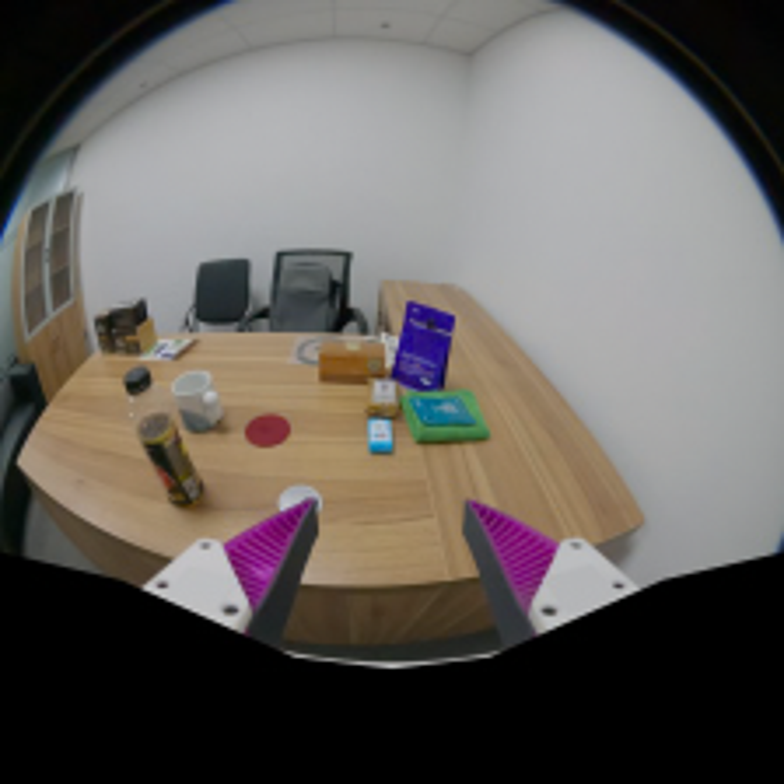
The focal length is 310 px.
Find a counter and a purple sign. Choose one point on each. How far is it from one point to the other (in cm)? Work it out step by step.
Counter: at (211, 502), depth: about 40.0 cm
Purple sign: at (425, 351), depth: about 69.5 cm
Offset across the image: about 45.0 cm
Depth offset = 69.5 - 40.0 = 29.5 cm
Straight-line distance = sqrt(offset across the image^2 + depth offset^2) = sqrt(45.0^2 + 29.5^2) = 53.8 cm
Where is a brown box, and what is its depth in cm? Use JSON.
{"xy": [348, 358], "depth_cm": 68.9}
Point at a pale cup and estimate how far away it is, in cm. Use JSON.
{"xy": [201, 404], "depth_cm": 49.2}
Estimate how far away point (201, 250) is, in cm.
153.8
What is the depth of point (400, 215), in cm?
164.9
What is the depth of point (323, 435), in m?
0.569
